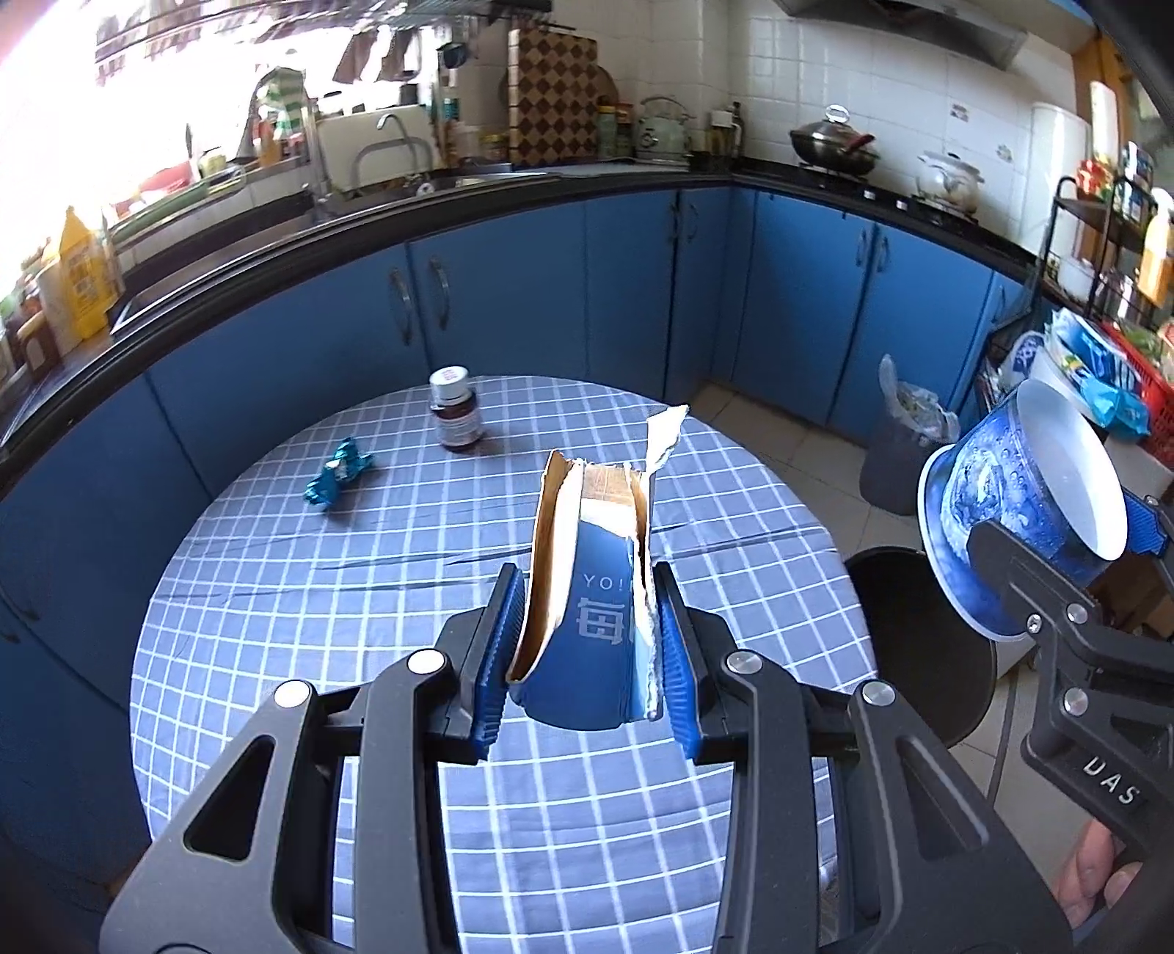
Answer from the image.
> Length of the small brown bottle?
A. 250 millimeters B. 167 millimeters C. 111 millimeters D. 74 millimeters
D. 74 millimeters
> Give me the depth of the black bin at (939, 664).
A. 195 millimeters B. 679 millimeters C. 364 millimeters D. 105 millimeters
C. 364 millimeters
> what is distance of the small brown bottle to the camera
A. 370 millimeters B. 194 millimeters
A. 370 millimeters
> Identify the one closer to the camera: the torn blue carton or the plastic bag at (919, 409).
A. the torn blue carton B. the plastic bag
A. the torn blue carton
